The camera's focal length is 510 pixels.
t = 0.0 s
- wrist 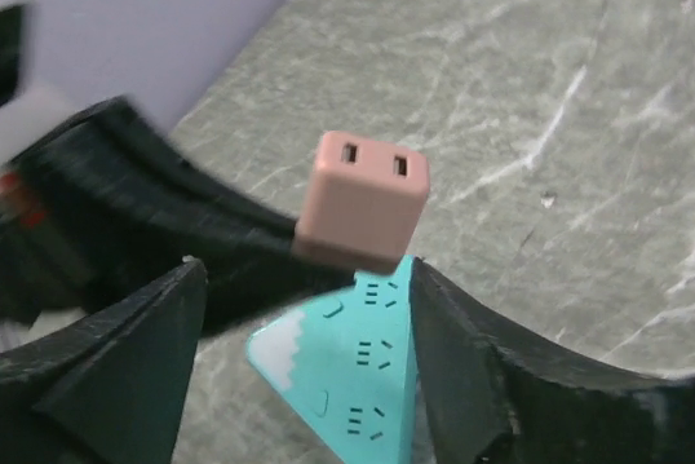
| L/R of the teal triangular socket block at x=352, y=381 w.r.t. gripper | right |
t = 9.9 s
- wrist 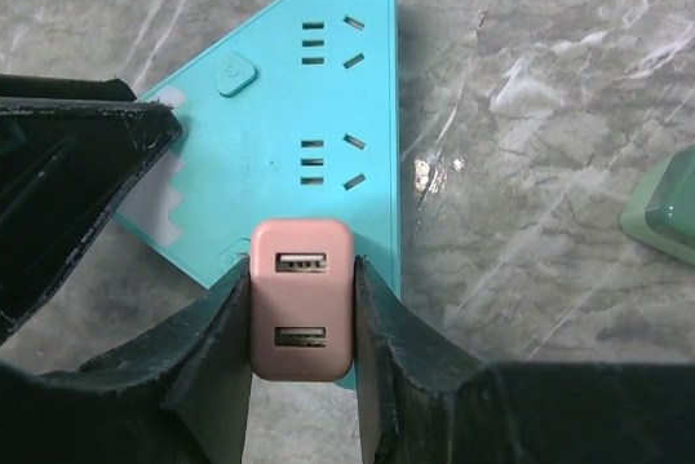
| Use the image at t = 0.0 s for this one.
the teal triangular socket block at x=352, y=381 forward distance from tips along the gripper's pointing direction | 4.2 cm |
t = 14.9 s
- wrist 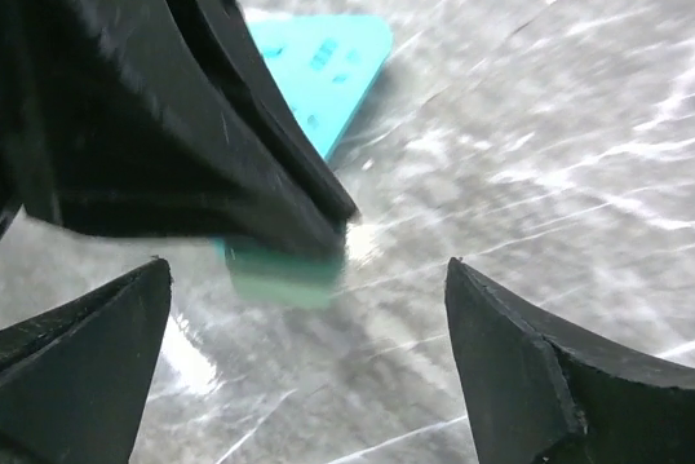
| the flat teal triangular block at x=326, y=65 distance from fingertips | 15.1 cm |
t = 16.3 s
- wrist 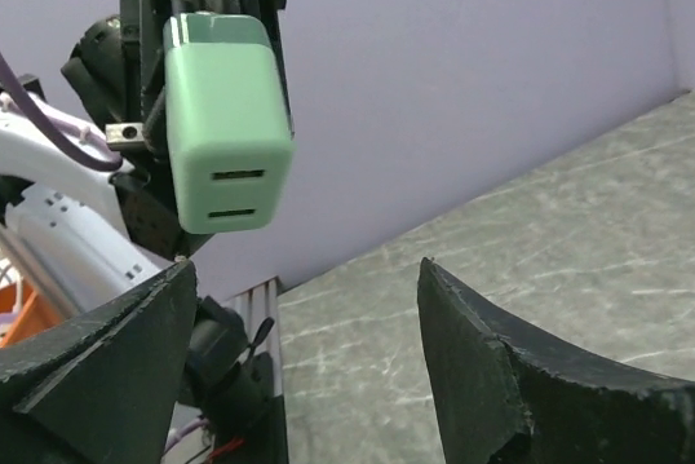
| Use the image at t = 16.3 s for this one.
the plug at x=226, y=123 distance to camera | 11.8 cm |
